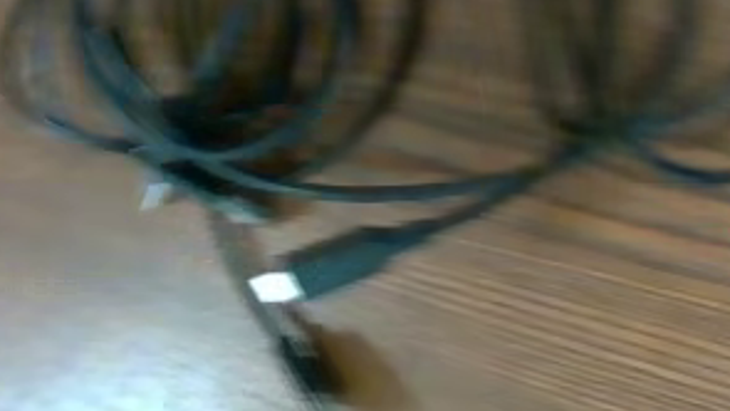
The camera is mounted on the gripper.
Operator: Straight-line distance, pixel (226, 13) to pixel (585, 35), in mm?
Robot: approximately 117 millimeters
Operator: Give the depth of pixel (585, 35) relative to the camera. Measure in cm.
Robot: approximately 20 centimeters
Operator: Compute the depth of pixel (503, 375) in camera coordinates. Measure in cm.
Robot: approximately 20 centimeters
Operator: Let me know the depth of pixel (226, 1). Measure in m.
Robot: approximately 0.26 meters
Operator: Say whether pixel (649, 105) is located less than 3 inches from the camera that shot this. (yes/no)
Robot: no
